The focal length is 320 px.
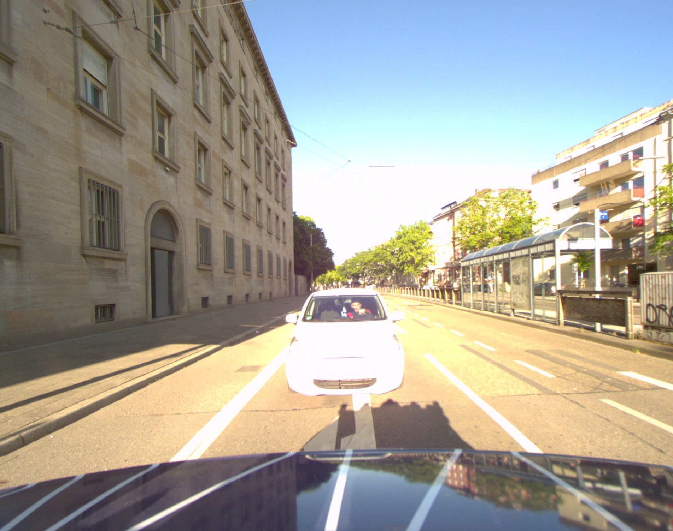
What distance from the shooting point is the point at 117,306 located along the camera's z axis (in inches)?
412

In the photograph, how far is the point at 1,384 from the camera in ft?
17.6

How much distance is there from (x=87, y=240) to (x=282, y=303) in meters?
17.5

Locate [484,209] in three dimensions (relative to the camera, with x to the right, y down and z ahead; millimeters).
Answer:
(18896, -6959, 40768)

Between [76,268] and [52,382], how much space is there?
15.2 feet

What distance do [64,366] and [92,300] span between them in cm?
349

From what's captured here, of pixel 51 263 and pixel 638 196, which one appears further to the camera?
pixel 638 196

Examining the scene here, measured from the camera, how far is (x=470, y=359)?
21.6ft

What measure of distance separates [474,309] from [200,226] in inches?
572

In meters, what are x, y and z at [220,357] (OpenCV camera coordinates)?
(-2.89, 2.32, 8.04)

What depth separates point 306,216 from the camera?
63007 mm

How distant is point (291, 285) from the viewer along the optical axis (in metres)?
40.6

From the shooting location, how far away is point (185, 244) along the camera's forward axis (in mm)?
14873

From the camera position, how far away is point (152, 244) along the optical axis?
12.9m

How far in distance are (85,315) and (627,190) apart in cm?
4087

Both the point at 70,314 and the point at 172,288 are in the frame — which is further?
the point at 172,288

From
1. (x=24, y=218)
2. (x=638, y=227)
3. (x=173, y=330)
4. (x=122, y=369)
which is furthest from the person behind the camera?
(x=638, y=227)

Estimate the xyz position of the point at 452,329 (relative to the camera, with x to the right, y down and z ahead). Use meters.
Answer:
(4.01, 2.22, 10.79)

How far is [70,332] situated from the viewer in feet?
28.5

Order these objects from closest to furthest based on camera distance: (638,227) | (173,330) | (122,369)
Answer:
(122,369) < (173,330) < (638,227)

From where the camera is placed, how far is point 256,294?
25098 mm

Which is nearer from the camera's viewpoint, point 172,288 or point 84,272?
point 84,272

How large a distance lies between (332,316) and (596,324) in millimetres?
6760
